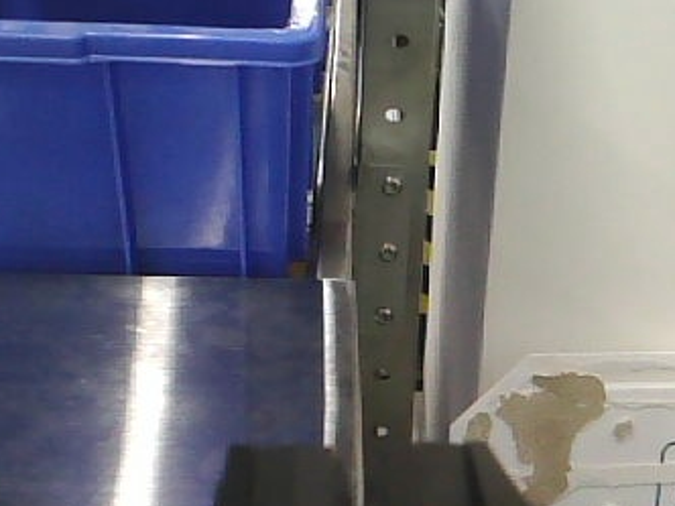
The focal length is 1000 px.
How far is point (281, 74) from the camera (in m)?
0.520
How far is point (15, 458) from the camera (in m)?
0.401
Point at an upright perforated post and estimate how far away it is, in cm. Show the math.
Location: (395, 94)
Edge pixels: (358, 114), (435, 118)
Size in the image = sqrt((435 - 358)^2 + (118 - 114)^2) = 77 px
Physical size ≈ 5.4 cm
Depth = focal length * physical size / size in the image = 1000 * 5.4 / 77 = 70.1 cm
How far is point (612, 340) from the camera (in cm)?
82.4
